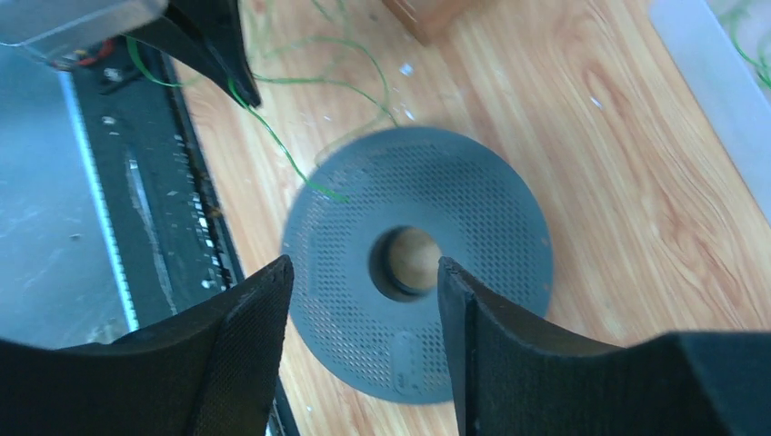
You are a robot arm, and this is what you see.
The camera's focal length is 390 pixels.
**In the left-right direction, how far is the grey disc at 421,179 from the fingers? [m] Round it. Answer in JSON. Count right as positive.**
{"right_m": 0.03}

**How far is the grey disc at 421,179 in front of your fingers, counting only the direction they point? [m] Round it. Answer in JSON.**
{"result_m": 0.12}

